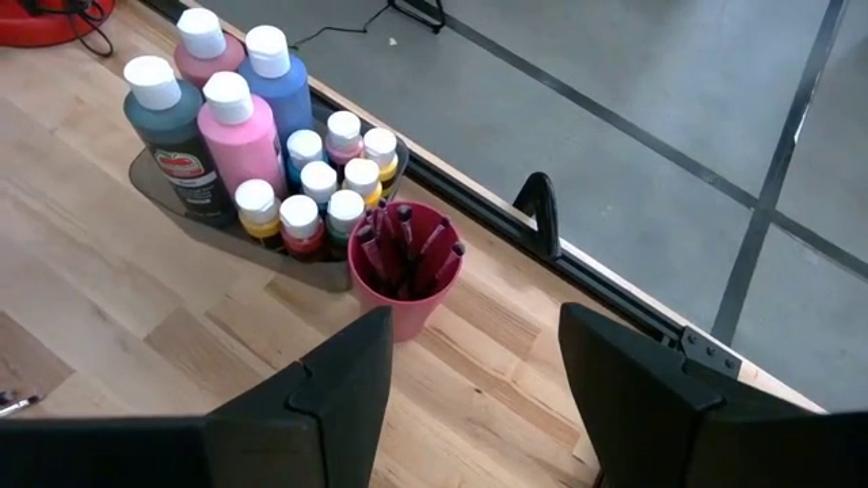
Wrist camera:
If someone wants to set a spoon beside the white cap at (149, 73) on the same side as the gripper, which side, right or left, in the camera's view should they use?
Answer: Right.
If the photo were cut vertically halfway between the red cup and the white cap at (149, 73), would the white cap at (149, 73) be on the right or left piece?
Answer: Left.
